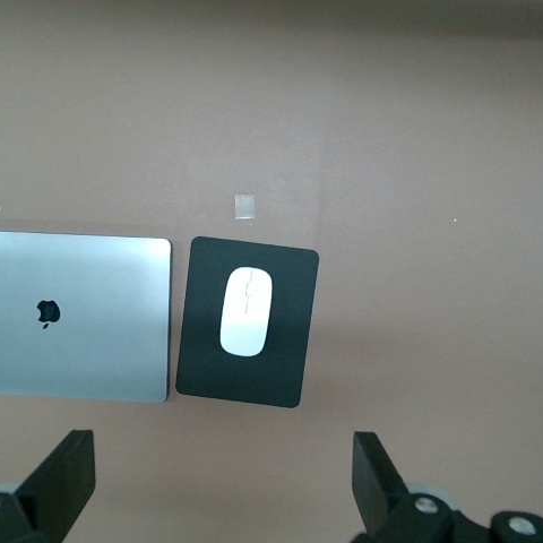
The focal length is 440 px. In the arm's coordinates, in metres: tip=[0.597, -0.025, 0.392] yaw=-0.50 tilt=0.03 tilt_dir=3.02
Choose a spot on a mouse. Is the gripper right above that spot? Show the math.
Mouse: at (247, 296)
Going straight down, the gripper lands at: (254, 293)
Gap right in the image: about -0.010 m
Gap up in the image: about -0.004 m
Image right, in the arm's axes = (cos(yaw), sin(yaw)) = (cos(-0.50), sin(-0.50)) = (0.878, -0.479)
Image up, in the arm's axes = (-sin(yaw), cos(yaw)) = (0.479, 0.878)
Move = gap right * image right + gap up * image up = -0.010 * (0.878, -0.479) + (-0.004) * (0.479, 0.878) = (-0.011, 0.001) m
Target = tip + move = (0.597, -0.025) + (-0.011, 0.001) = (0.586, -0.024) m
Distance to move = sqrt((-0.011)^2 + 0.001^2) = 0.011 m
Lined up (within 0.02 m)? 0.011 < 0.02, so yes
